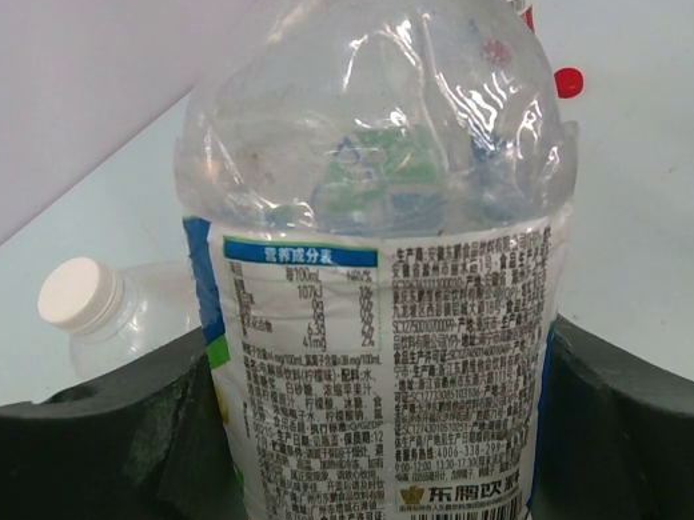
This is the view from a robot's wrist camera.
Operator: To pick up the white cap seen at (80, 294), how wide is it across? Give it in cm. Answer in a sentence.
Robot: For the white cap seen at (80, 294), the width is 4.2 centimeters.
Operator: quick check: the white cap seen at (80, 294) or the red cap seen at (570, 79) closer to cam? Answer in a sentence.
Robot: Checking the white cap seen at (80, 294) against the red cap seen at (570, 79), the one with less depth is the white cap.
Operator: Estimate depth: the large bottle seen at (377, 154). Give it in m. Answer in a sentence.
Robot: Looking through the camera, the large bottle seen at (377, 154) is about 0.075 meters away.
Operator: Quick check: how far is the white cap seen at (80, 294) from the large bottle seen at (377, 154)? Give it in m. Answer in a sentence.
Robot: distance from the white cap seen at (80, 294) to the large bottle seen at (377, 154) is roughly 0.262 meters
